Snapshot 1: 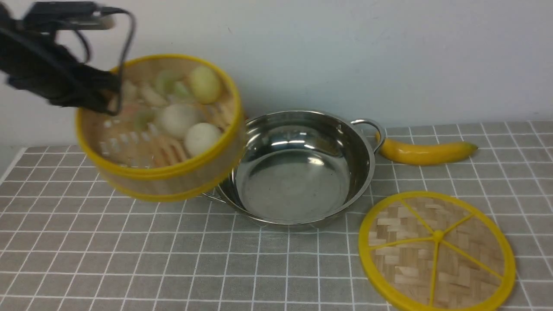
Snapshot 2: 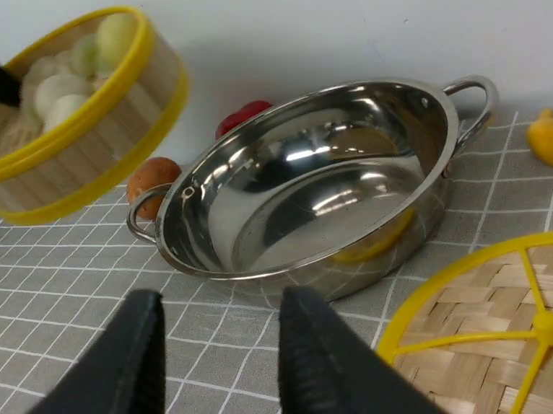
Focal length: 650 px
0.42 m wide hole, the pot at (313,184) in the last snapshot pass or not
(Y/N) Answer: Y
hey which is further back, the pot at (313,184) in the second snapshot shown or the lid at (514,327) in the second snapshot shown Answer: pot
